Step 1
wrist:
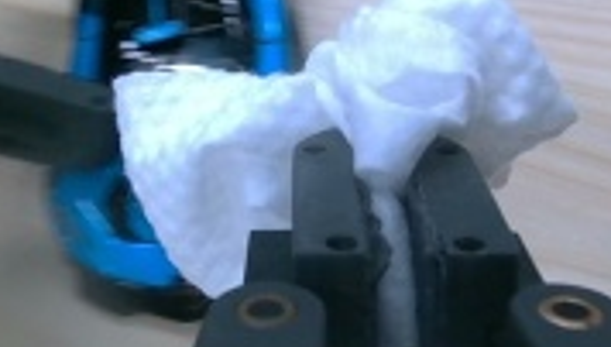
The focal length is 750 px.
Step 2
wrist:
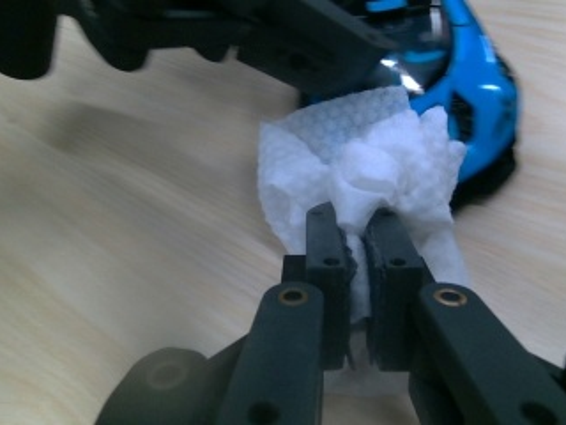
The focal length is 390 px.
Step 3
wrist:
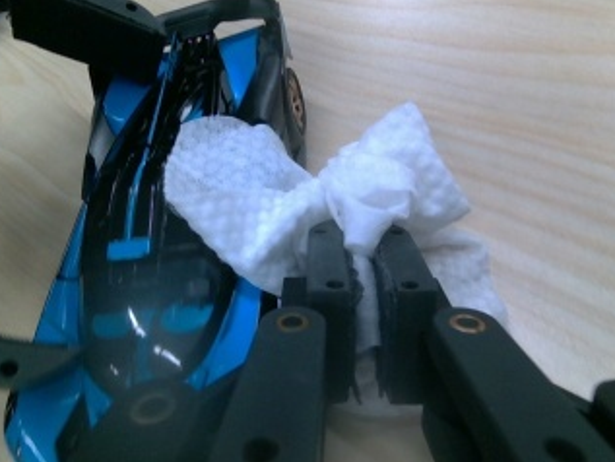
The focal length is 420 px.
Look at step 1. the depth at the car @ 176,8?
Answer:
I'd estimate 0.192 meters.
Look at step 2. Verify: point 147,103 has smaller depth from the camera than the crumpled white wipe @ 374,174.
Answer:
no
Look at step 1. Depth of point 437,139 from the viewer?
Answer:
It's 0.082 meters away.
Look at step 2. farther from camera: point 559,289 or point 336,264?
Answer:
Point 559,289, by depth.
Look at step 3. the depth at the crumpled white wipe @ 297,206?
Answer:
Maybe 0.085 meters.
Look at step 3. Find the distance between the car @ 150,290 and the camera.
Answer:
It's about 0.094 meters away.
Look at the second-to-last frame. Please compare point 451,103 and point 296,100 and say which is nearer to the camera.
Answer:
Point 451,103 is nearer.
